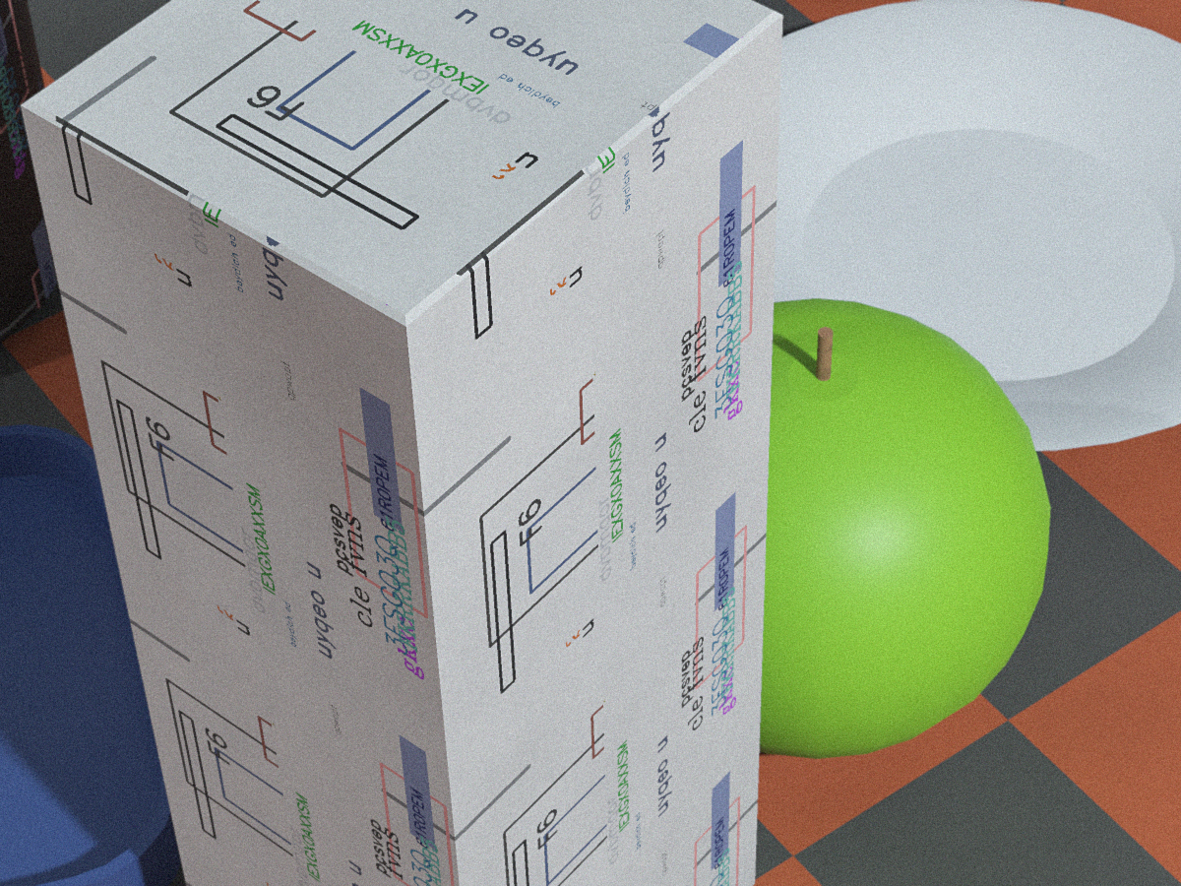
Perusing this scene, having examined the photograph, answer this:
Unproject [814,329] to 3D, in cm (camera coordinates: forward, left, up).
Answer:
(49.6, -3.8, 1.9)

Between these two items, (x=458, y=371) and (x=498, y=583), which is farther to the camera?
(x=498, y=583)

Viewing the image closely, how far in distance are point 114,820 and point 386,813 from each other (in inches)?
4.66

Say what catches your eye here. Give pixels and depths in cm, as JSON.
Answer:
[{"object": "plate", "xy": [997, 197], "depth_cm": 62.3}]

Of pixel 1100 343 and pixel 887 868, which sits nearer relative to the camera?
pixel 887 868

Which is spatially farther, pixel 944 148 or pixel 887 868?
pixel 944 148

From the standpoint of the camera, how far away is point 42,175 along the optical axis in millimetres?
367

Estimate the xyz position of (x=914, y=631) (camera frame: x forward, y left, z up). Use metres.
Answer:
(0.479, -0.053, -0.031)

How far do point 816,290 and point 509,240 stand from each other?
0.270 metres

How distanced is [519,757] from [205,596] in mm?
50

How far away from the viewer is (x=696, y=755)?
45.8cm

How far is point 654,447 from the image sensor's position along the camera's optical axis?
0.396 m

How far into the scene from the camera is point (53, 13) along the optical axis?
0.681 meters

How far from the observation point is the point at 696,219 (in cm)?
37.5

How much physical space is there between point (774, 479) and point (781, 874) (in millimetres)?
76

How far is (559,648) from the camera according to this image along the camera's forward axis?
40.1cm

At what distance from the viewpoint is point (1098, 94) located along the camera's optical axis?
63.6cm

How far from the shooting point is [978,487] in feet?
1.584
